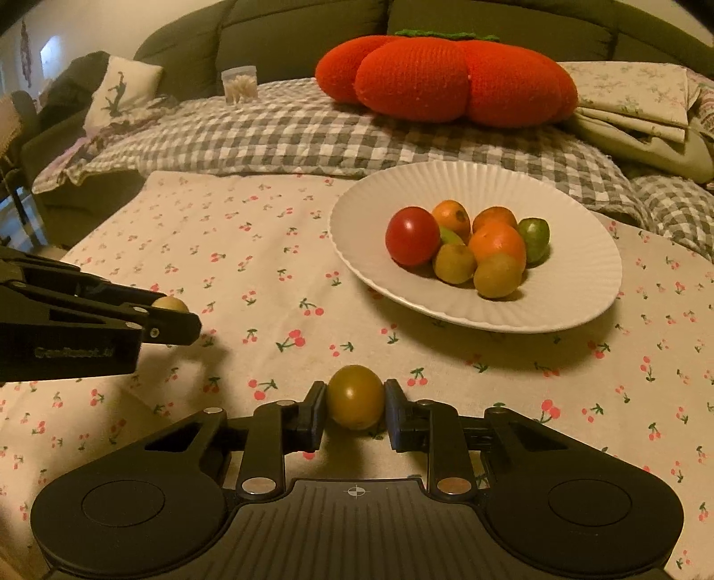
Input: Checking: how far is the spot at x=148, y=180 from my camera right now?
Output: ~41.5 cm.
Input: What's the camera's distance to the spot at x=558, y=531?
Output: ~3.9 cm.
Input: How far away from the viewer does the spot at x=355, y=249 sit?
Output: ~20.7 cm.
